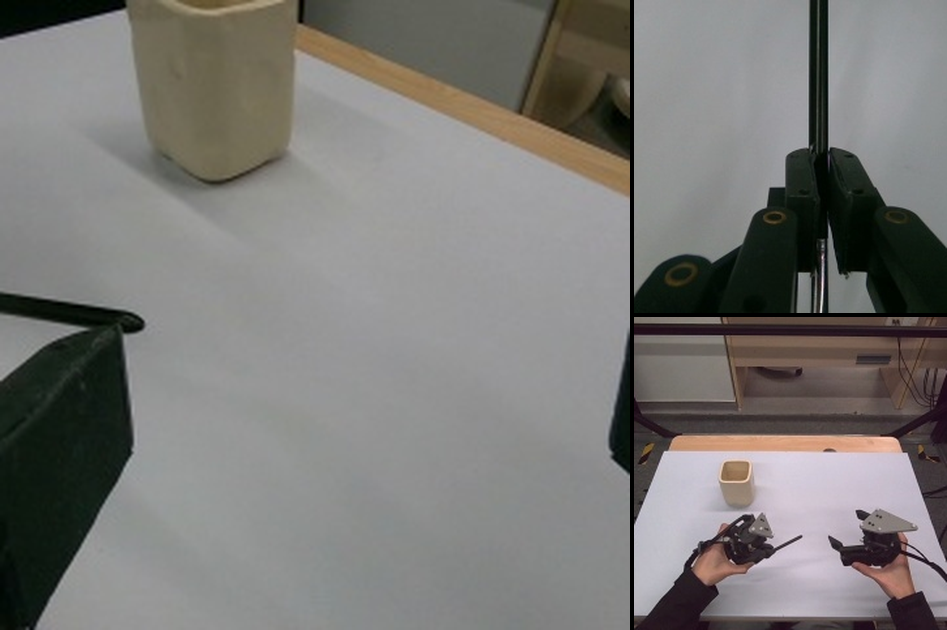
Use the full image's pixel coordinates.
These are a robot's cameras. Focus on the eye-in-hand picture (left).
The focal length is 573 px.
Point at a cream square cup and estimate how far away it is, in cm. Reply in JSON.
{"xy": [214, 79], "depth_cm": 31.8}
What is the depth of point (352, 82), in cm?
49.8
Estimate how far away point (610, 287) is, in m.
0.329
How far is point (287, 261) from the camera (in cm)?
32.5
